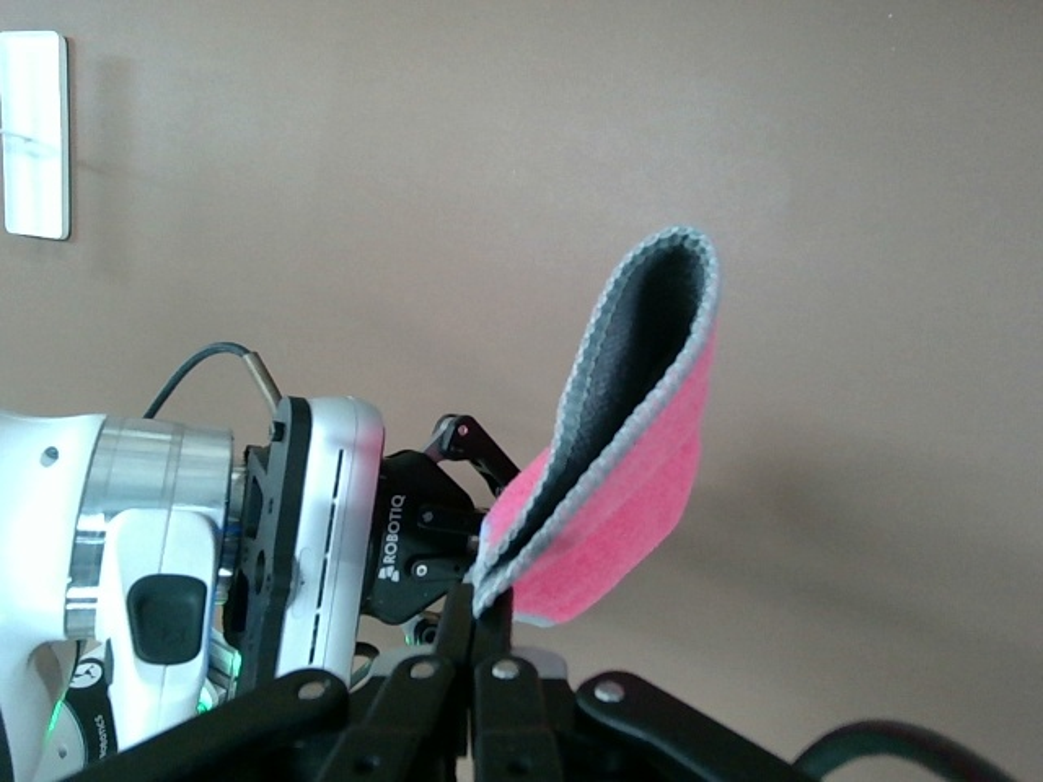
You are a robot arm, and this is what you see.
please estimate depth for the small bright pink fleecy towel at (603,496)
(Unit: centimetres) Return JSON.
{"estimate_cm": 15.7}
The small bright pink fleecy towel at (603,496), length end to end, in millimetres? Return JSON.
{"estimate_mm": 103}
